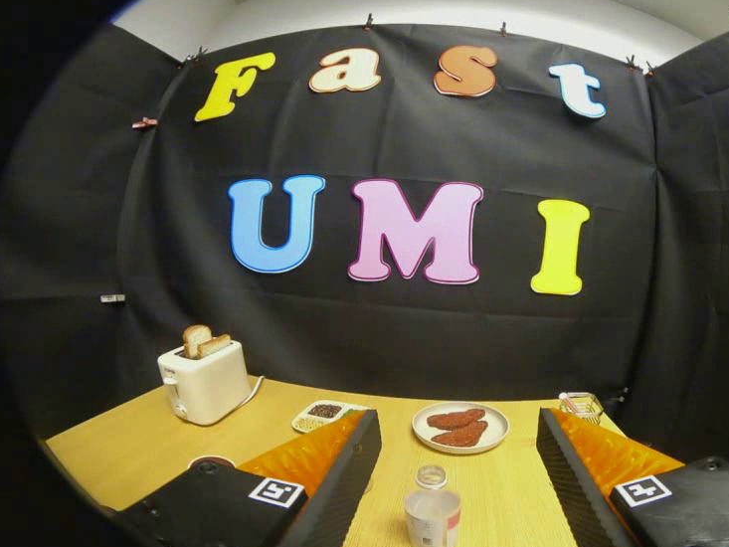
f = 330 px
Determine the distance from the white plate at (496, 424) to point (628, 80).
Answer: 134.0 cm.
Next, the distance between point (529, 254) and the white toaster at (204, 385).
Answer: 86.5 cm.
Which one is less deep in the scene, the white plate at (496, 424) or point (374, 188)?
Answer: The white plate at (496, 424).
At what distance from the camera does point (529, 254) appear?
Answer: 77.1 cm.
